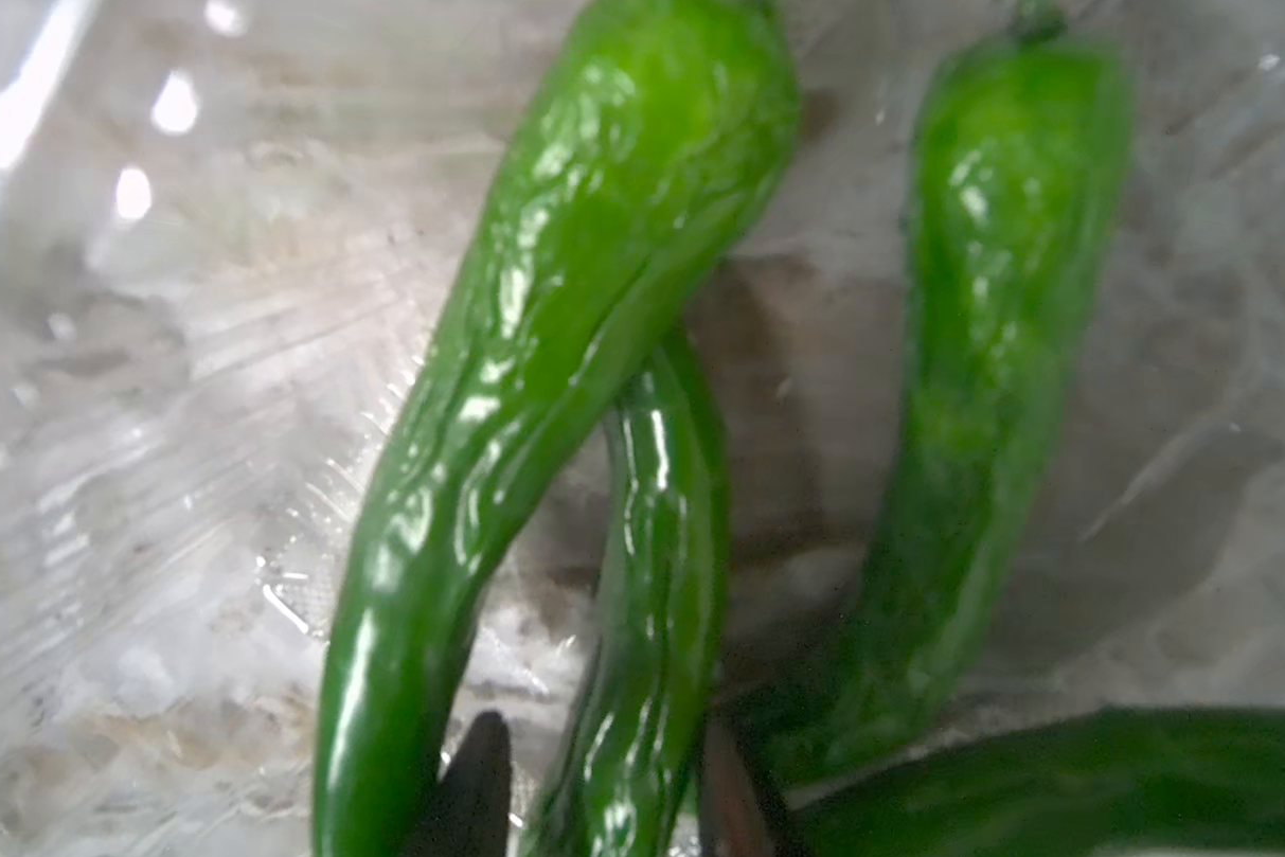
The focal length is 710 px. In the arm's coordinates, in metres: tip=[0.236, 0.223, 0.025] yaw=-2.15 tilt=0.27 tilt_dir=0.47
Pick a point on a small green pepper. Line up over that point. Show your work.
Small green pepper: at (622, 842)
Spot straight below the gripper: (609, 747)
Offset right in the image ≈ 0.004 m
Offset up in the image ≈ -0.004 m
Image right, in the arm's axes = (cos(yaw), sin(yaw)) = (cos(-2.15), sin(-2.15)) = (-0.547, -0.837)
Image up, in the arm's axes = (-sin(yaw), cos(yaw)) = (0.837, -0.547)
Move = offset right * image right + offset up * image up = 0.004 * (-0.547, -0.837) + (-0.004) * (0.837, -0.547) = (-0.006, -0.001) m
New position = tip + move = (0.236, 0.223) + (-0.006, -0.001) = (0.230, 0.222) m
Length of the move = sqrt((-0.006)^2 + (-0.001)^2) = 0.006 m
Lined up before moving (within 0.02 m)? 0.006 < 0.02, so yes
